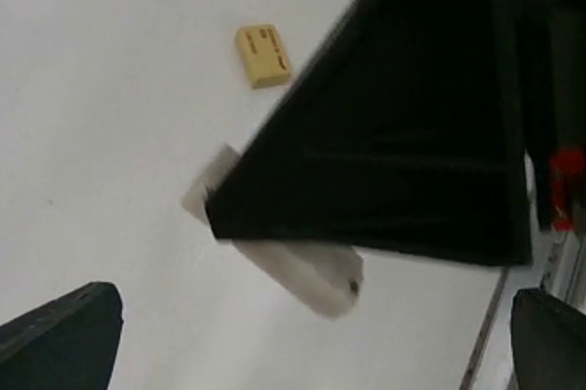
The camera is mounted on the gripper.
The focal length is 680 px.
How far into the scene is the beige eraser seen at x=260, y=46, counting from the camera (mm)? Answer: 368 millimetres
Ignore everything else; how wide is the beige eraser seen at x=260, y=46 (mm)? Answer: 24 millimetres
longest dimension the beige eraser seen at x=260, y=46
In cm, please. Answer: 3.4 centimetres
